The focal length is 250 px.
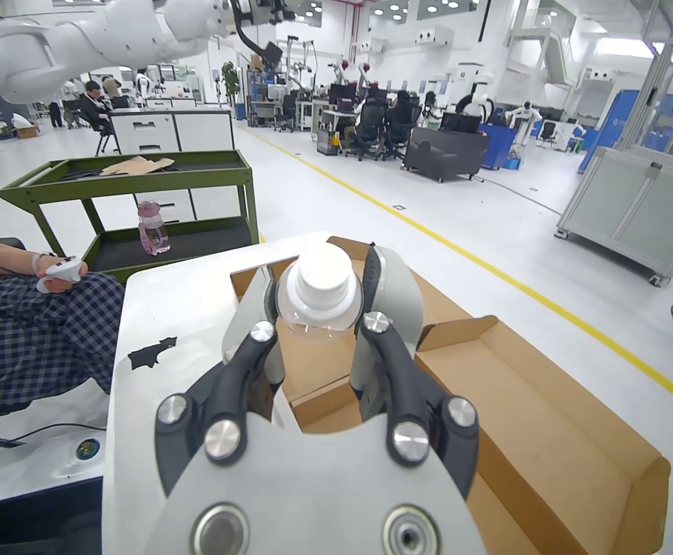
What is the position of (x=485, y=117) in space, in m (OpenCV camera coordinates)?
(2.082, -1.987, 3.171)

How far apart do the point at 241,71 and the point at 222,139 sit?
16.412 feet

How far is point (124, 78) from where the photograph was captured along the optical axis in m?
4.145

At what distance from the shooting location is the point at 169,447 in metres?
0.060

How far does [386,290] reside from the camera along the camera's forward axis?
10.5 centimetres

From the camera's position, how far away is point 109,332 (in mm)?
598

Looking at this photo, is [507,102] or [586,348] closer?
[586,348]

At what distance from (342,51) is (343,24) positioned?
560 mm

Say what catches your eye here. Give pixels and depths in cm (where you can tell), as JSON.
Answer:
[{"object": "bottle", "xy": [320, 295]}, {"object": "green cart", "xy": [131, 179], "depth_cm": 71.7}, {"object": "box", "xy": [526, 389], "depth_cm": 40.5}]

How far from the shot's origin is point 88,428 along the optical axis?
21.32 inches

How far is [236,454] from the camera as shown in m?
0.054

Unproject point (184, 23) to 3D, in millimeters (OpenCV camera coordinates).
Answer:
(-275, -469, 442)

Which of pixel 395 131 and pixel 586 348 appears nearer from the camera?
pixel 586 348

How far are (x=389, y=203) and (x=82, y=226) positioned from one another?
9.006 ft

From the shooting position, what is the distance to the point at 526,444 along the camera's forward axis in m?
0.303

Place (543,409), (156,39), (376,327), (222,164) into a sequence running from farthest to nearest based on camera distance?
(222,164) → (156,39) → (543,409) → (376,327)

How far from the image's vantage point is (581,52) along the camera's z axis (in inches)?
121.67

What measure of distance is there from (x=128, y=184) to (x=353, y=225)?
167.5 centimetres
